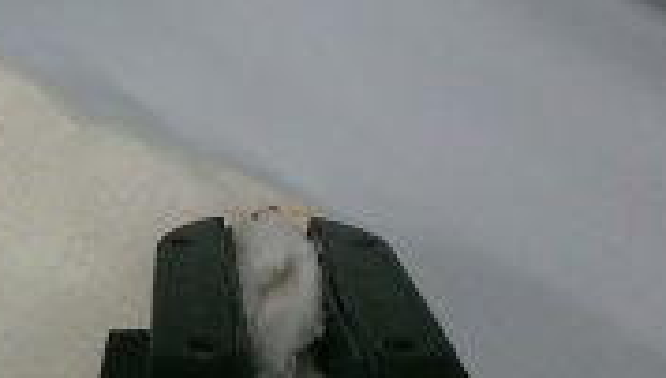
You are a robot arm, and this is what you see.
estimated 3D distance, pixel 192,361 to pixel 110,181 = 2.0 inches
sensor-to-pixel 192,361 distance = 2.8 inches
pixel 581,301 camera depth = 4.6 inches
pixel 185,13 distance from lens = 6.1 inches
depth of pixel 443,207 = 5.0 inches
